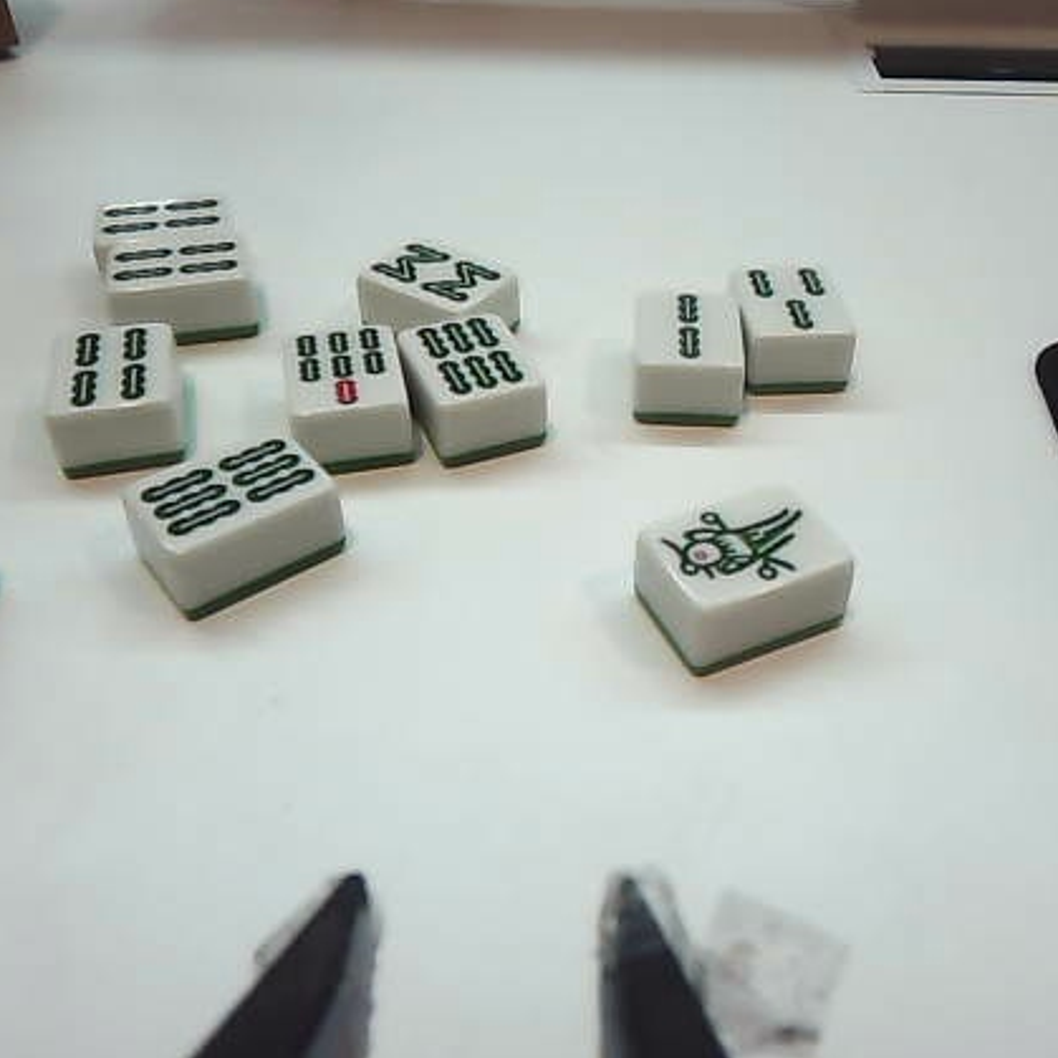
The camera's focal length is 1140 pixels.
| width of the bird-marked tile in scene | 0.049 m |
